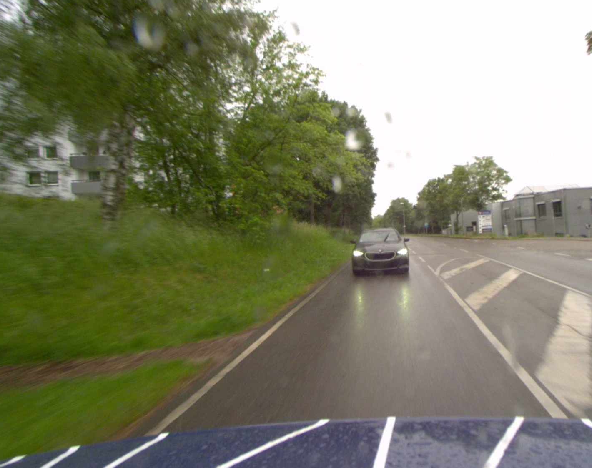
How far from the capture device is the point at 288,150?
2227 cm

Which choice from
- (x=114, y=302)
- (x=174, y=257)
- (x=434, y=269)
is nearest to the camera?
(x=114, y=302)

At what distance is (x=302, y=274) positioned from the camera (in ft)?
44.5

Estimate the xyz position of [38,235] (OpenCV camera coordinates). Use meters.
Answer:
(-4.72, 0.01, 8.85)

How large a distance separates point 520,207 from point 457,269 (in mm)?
39301

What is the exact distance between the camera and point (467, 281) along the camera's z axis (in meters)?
9.46

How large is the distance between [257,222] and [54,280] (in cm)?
879

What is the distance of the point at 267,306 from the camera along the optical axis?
8.37 metres

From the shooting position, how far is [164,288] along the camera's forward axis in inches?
372

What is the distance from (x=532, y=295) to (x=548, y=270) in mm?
4126

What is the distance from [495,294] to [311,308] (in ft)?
13.2

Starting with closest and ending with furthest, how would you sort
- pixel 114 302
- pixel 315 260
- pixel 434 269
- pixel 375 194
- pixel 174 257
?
1. pixel 114 302
2. pixel 174 257
3. pixel 434 269
4. pixel 315 260
5. pixel 375 194

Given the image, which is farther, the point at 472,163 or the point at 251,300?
the point at 472,163

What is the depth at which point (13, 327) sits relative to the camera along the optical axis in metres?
6.17

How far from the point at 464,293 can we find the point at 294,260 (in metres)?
10.3

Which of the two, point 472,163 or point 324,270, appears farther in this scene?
point 472,163

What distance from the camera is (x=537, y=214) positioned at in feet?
138

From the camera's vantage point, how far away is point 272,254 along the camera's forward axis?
1752 centimetres

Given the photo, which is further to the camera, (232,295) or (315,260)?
(315,260)

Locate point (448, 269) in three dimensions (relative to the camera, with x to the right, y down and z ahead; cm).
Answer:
(525, 124, 1219)

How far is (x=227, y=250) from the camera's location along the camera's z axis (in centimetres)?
1476

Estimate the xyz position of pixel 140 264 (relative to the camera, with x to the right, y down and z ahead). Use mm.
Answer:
(-3395, 697, 10047)

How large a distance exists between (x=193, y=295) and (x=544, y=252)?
1492 cm
